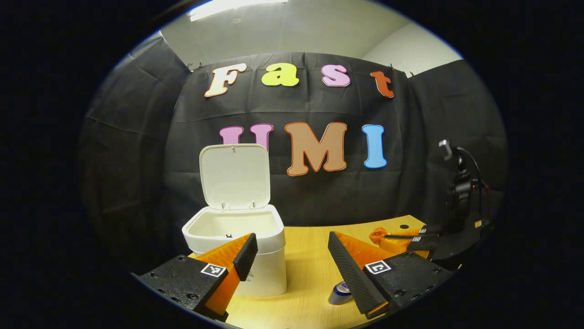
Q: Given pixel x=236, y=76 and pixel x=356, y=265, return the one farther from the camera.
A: pixel x=236, y=76
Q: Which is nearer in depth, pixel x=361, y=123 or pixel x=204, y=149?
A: pixel x=204, y=149
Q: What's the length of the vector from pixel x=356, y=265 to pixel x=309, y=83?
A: approx. 889 mm
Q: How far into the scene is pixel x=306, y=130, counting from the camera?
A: approx. 708 mm
